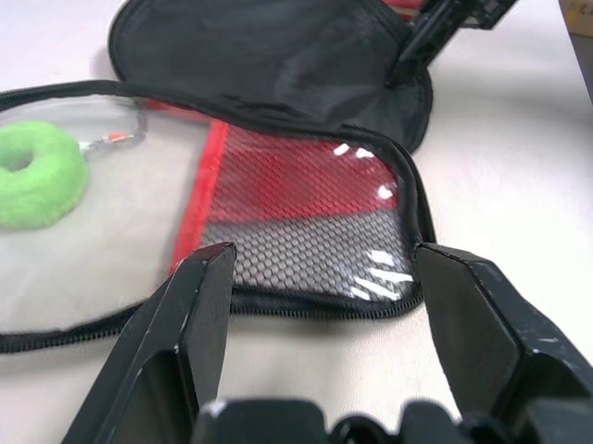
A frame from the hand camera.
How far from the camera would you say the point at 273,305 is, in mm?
153 millimeters

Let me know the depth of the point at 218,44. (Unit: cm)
26.8 centimeters

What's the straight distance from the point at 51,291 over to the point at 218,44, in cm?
20.2 centimeters

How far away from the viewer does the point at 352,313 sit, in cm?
15.3 centimeters

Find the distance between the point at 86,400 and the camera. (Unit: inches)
2.2 inches

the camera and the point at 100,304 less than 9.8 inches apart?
Yes

